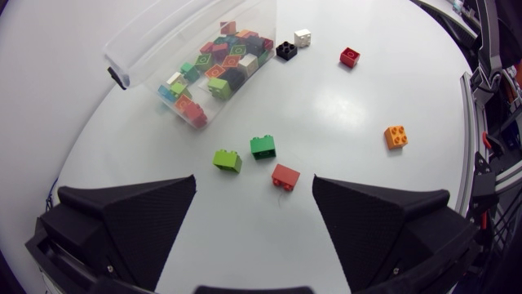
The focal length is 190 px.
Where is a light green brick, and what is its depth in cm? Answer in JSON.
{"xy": [227, 160], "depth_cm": 24.4}
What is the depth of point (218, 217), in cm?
24.1
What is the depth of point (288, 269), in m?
0.194
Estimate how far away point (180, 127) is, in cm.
31.9
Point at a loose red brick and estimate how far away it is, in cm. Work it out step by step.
Location: (285, 176)
Edge pixels: (272, 172), (296, 183)
Size in pixels = sqrt((296 - 272)**2 + (183 - 172)**2) = 26 px
Physical size ~ 3.3 cm
Distance from the camera = focal length * physical size / size in pixels = 190 * 3.3 / 26 = 24.1 cm
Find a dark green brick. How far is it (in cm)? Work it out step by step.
Location: (263, 146)
Edge pixels: (250, 149), (274, 145)
Size in pixels = sqrt((274 - 250)**2 + (149 - 145)**2) = 24 px
Physical size ~ 3.2 cm
Distance from the camera = focal length * physical size / size in pixels = 190 * 3.2 / 24 = 25.3 cm
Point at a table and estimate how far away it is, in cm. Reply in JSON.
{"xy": [338, 158], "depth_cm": 24.9}
